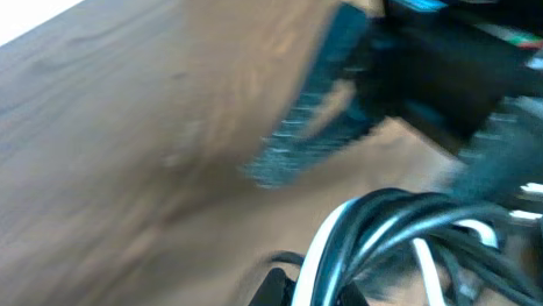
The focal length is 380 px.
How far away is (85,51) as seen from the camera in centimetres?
56.6

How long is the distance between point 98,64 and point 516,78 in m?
0.549

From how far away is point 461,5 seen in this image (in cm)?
13.2

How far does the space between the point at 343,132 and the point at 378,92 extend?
24 millimetres

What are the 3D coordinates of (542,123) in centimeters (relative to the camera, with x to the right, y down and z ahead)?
(7.7, -0.8, 9.9)

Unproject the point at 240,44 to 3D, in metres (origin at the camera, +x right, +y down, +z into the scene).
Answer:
(-0.049, -0.176, 0.627)

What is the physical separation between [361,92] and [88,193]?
13.17 inches

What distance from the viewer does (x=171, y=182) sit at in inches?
16.67

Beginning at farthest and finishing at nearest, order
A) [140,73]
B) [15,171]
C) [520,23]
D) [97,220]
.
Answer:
[140,73] → [15,171] → [97,220] → [520,23]

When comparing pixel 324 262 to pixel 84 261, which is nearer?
pixel 324 262

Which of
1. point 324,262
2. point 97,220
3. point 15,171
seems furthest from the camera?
point 15,171

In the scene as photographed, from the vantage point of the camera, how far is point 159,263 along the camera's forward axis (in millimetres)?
358

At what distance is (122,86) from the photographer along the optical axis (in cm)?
52.3

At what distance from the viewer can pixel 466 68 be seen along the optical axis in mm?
124

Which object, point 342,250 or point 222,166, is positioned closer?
point 342,250

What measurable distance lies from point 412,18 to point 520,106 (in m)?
0.057

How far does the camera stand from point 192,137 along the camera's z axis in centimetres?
47.3

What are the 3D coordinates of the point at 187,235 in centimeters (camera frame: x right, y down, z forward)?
(-8.1, 8.1, 38.0)

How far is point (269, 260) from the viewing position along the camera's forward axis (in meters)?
0.370

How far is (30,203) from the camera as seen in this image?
390 millimetres

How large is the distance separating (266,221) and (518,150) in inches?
12.46

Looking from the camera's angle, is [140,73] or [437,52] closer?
[437,52]

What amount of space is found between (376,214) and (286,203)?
328 millimetres
